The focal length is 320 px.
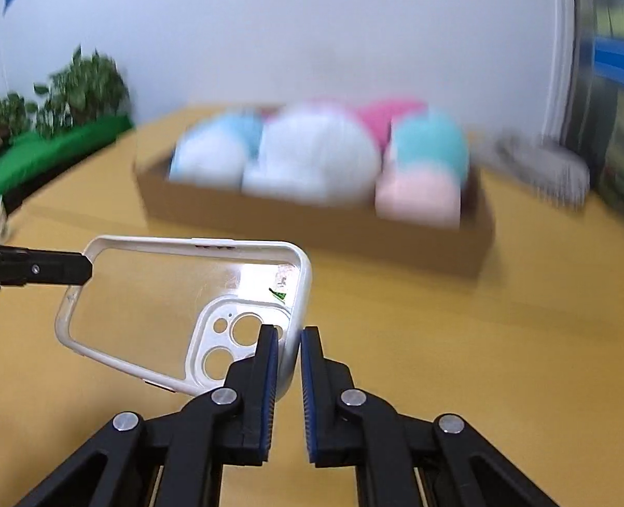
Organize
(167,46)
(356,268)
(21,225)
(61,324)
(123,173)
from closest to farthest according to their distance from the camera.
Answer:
(61,324) → (356,268) → (21,225) → (123,173) → (167,46)

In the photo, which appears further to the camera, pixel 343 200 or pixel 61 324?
pixel 343 200

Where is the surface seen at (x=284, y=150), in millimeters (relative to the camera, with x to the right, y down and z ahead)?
(-32, -125, 373)

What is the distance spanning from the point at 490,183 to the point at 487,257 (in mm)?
284

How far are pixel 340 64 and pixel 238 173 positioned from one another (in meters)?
0.736

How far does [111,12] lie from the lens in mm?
875

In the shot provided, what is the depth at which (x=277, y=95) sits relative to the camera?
39.72 inches

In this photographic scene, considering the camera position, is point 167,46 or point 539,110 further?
point 167,46

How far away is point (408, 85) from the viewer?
879mm

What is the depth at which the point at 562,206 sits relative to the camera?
0.523 m

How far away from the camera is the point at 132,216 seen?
45.0 cm

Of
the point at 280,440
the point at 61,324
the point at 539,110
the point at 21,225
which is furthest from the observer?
the point at 539,110

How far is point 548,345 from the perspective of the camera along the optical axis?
0.900 ft

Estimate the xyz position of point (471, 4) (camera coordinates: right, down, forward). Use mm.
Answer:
(499, -738, 653)

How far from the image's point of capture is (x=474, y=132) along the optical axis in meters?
0.899

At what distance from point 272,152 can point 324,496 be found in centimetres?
36.4

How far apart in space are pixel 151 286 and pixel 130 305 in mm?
15

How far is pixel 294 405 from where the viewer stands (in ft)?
0.777

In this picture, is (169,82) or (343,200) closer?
(343,200)

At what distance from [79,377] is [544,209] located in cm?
77.9

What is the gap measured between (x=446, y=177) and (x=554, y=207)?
15.87 inches

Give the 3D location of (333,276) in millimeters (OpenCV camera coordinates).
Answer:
(25, 26, 359)

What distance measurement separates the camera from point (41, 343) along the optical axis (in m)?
0.248
